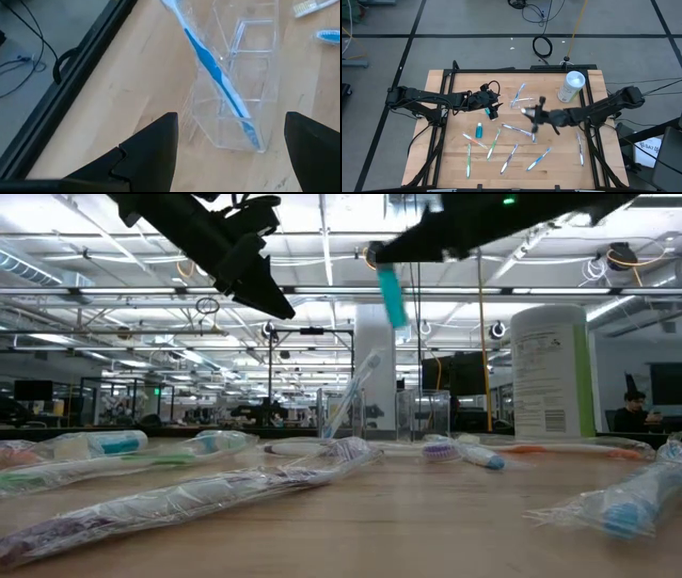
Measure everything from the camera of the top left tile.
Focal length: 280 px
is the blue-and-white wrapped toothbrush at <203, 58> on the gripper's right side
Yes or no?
No
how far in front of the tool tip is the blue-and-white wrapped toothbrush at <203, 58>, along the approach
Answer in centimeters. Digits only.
13.4
